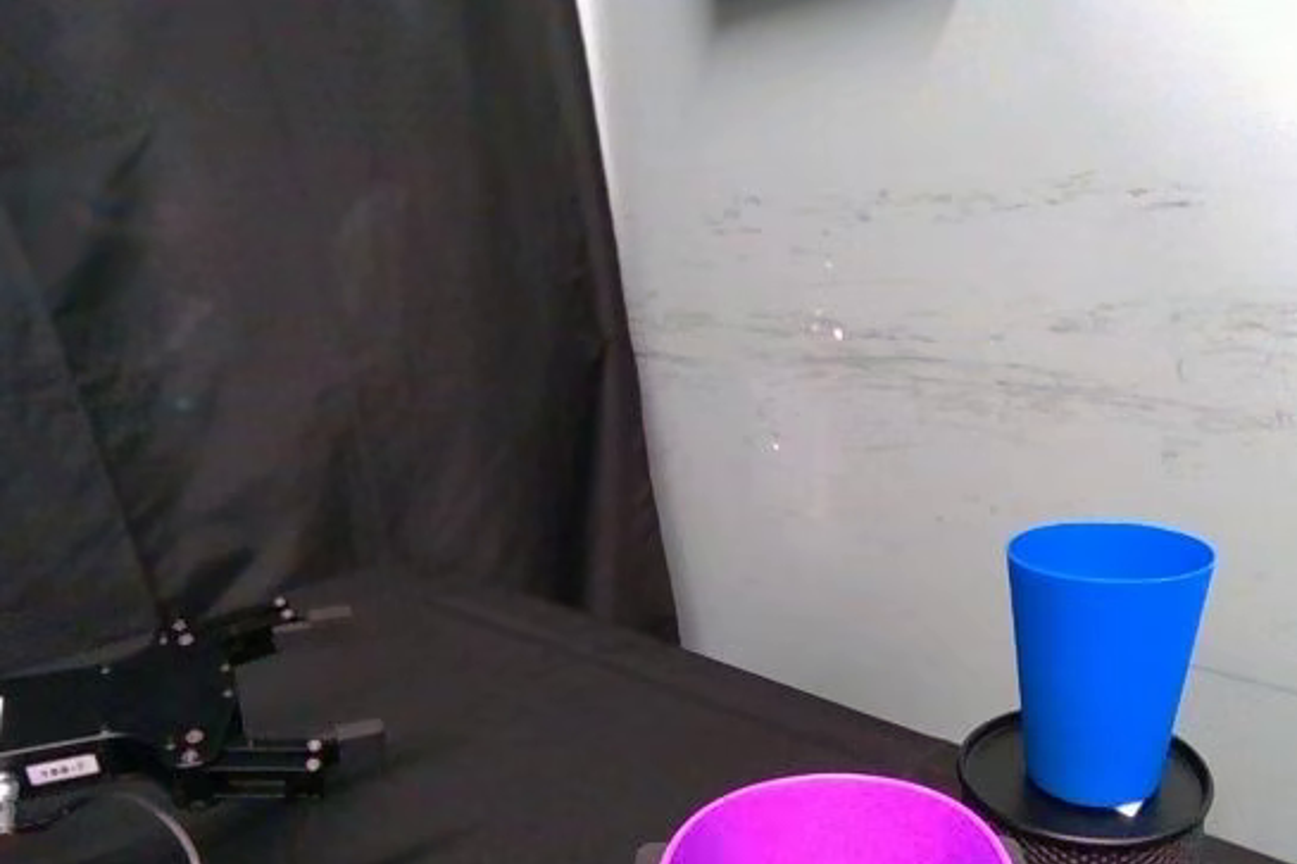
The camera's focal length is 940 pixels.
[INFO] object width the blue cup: 5.0 cm
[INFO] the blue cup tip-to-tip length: 9.6 cm
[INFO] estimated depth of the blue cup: 27.2 cm
